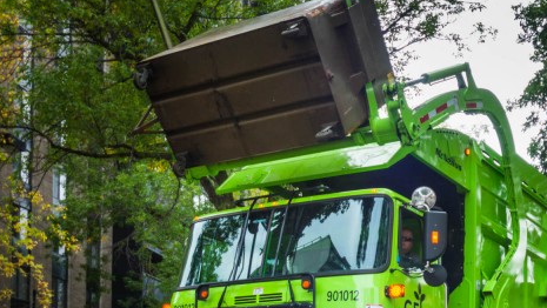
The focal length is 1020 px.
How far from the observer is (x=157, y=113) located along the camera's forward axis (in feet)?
35.1

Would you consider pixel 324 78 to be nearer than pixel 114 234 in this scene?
Yes

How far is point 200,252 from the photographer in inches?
425

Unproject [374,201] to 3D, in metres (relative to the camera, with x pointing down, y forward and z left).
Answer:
(0.46, 9.89, -0.98)

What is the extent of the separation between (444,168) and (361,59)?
1.62m

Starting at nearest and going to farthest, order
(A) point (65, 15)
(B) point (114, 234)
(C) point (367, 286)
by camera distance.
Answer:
(C) point (367, 286) → (A) point (65, 15) → (B) point (114, 234)

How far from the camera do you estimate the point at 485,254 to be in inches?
433

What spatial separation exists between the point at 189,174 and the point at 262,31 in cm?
209

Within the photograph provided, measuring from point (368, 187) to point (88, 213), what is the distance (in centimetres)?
1952

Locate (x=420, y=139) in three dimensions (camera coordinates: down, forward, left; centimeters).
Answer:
(-15, 1029, -148)

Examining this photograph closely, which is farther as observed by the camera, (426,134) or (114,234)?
(114,234)

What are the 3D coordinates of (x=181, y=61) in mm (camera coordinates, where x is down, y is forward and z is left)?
(-907, 10285, 899)

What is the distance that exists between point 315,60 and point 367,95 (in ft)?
2.31

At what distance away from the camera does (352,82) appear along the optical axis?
390 inches

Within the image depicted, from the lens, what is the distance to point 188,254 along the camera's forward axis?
10.9 m

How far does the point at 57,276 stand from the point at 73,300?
231cm

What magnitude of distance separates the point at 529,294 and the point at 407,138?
321 cm

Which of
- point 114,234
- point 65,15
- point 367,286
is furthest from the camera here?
point 114,234

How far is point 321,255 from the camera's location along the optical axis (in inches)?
391

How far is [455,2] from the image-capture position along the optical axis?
17855 mm

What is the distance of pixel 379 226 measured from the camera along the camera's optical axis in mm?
9740

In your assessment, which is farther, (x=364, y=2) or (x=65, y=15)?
(x=65, y=15)

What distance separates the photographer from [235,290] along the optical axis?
33.1 ft
